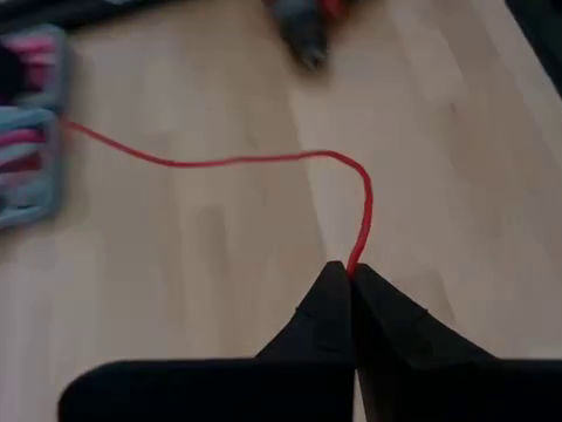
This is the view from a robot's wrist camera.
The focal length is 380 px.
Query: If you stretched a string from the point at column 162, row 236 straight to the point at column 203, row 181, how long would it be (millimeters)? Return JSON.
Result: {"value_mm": 65}
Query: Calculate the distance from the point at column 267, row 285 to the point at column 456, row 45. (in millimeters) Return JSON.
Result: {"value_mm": 307}
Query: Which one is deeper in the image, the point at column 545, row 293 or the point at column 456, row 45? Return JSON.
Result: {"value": "point at column 456, row 45"}
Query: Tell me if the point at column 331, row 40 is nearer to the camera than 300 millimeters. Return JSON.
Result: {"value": false}
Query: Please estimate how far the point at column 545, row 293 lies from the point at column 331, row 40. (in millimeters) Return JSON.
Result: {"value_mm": 324}
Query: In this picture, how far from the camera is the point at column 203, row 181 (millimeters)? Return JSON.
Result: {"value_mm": 384}
